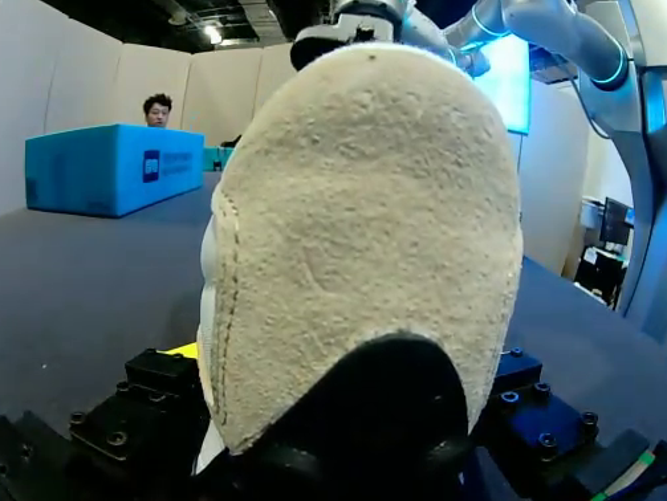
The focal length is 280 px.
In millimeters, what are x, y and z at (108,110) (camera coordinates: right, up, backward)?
(-1957, 1157, -1597)

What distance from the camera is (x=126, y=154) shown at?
31.9cm

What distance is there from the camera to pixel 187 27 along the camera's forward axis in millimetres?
3274

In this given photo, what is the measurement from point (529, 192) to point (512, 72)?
1.226 metres

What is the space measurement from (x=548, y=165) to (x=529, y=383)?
106.92 inches

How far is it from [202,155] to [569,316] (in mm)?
784

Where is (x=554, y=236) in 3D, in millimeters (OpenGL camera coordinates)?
(2105, 91, -2058)

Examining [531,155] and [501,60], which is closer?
[501,60]

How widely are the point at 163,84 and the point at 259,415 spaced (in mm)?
3000

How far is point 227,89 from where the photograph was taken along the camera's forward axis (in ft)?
7.132

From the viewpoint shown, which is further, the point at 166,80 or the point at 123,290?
the point at 166,80

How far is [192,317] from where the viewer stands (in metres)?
0.161

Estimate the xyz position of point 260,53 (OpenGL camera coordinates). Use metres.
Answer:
(-0.678, 1.787, -2.042)

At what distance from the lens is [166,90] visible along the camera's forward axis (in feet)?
6.700

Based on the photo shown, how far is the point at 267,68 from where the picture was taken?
2.075 m

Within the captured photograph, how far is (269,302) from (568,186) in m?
2.942

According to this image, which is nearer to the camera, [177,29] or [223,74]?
[223,74]

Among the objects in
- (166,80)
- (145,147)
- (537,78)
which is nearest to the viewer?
(145,147)

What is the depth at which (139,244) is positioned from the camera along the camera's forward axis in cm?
25.4

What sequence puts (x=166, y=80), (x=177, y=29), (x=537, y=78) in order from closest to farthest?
(x=537, y=78), (x=166, y=80), (x=177, y=29)

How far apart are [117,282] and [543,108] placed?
2.868 metres

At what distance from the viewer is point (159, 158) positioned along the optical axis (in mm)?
426

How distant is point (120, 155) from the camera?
0.996 feet
